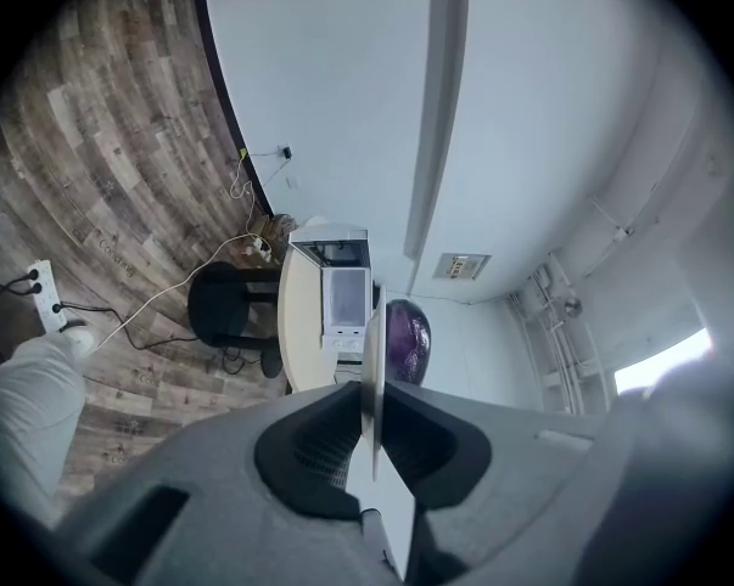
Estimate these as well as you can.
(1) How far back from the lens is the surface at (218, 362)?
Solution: 0.996 metres
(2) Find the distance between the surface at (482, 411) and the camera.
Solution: 0.060 metres
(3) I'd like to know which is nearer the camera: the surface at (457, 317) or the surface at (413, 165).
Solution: the surface at (413, 165)
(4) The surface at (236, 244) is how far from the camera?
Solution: 1.177 metres
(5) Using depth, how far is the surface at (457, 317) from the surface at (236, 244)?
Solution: 2.602 metres
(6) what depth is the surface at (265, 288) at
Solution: 1.517 metres
